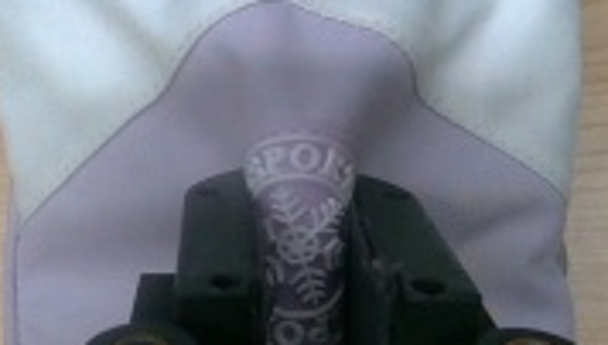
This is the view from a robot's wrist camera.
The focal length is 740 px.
> Depth reading at the spot at pixel (585, 152) (inches)? Tell me briefly.
Approximately 7.0 inches.
> Between the spot at pixel (408, 302) and the spot at pixel (462, 80), what's closest to the camera? Tell me briefly.
The spot at pixel (408, 302), I think.
> How far is the spot at pixel (408, 302) located from the spot at pixel (452, 315) (inches)? Tell me briefly.
Just about 0.2 inches.
